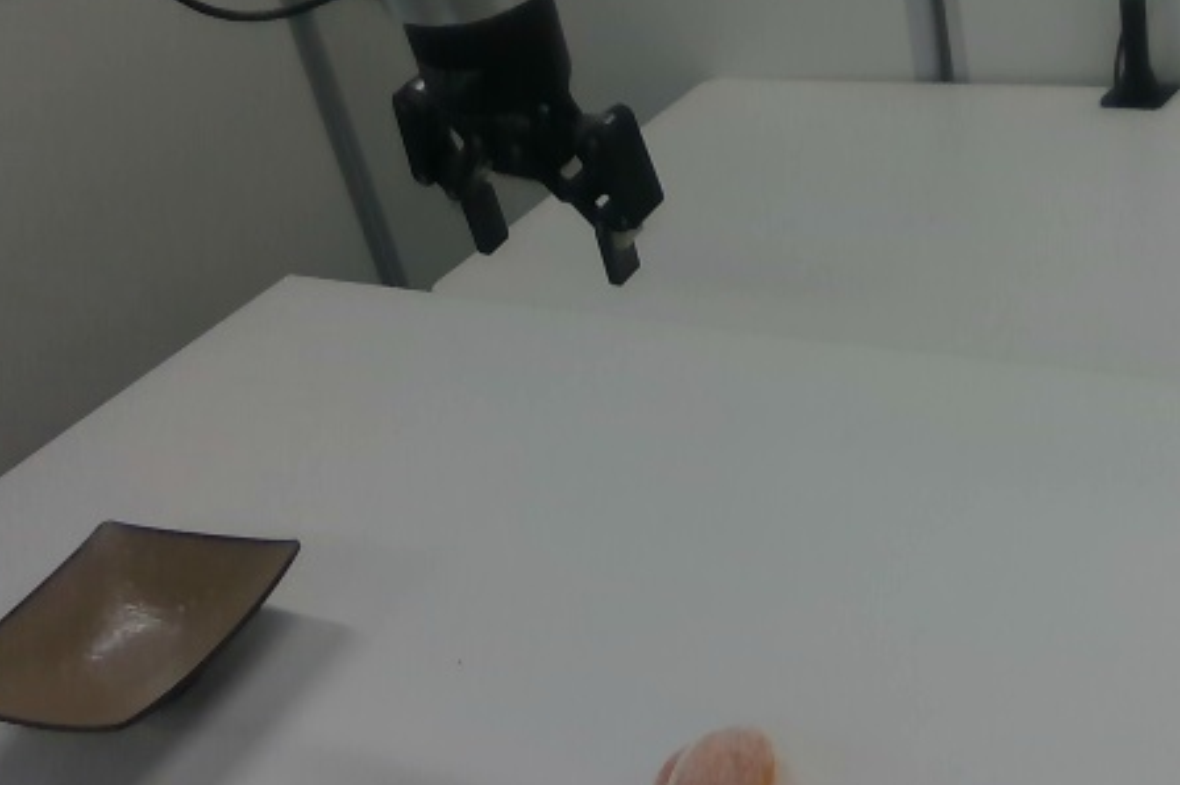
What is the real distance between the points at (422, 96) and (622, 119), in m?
0.12
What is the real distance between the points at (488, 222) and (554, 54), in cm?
14.0
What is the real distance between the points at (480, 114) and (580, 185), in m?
0.07
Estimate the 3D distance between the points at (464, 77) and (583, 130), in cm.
6.5
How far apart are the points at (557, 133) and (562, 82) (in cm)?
2.5
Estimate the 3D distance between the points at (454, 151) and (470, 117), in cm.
10.3
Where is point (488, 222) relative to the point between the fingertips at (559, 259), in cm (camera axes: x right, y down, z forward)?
-4.1, -2.2, 0.8
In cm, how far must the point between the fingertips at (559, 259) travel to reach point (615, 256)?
5.3
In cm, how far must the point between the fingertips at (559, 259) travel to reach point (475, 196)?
5.8
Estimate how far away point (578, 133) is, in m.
0.81
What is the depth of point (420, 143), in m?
0.87
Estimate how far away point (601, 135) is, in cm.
79.5
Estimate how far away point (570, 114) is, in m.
0.82
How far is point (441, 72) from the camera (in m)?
0.78
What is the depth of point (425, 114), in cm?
86.1
